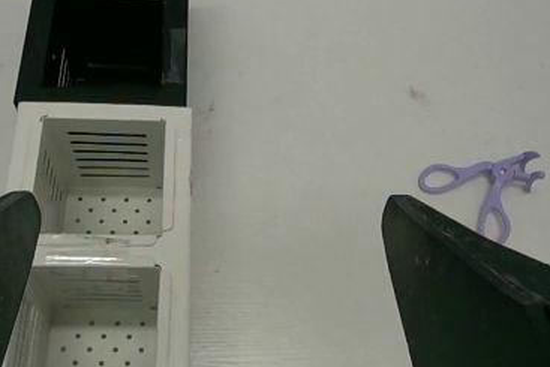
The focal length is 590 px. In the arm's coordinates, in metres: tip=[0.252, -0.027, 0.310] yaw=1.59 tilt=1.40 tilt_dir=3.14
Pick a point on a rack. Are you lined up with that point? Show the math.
Rack: at (182, 265)
Going straight down, the gripper lands at: (192, 338)
Error right in the picture ≈ -0.007 m
Error up in the picture ≈ 0.038 m
Picture right, in the arm's axes = (cos(yaw), sin(yaw)) = (cos(1.59), sin(1.59)) = (-0.019, 1.000)
Picture up, in the arm's axes = (-sin(yaw), cos(yaw)) = (-1.000, -0.019)
Move = error right × picture right + error up × picture up = -0.007 × (-0.019, 1.000) + 0.038 × (-1.000, -0.019) = (-0.038, -0.008) m
New position = tip + move = (0.252, -0.027) + (-0.038, -0.008) = (0.214, -0.035) m
Distance to move = √((-0.038)² + (-0.008)²) = 0.039 m
Lined up (within 0.02 m)? 0.039 ≥ 0.02, so no
